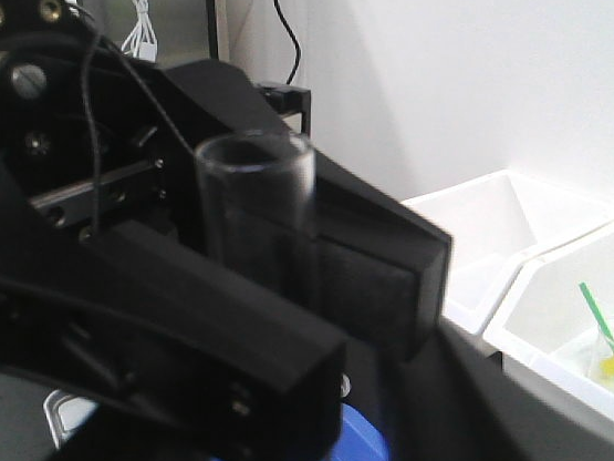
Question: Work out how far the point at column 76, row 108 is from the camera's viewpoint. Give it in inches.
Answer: 4.6in

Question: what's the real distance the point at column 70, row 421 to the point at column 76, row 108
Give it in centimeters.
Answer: 43.5cm

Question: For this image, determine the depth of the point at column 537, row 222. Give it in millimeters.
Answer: 670mm

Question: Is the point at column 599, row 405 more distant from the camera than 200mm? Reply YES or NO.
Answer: YES

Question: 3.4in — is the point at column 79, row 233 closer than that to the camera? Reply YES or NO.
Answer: NO

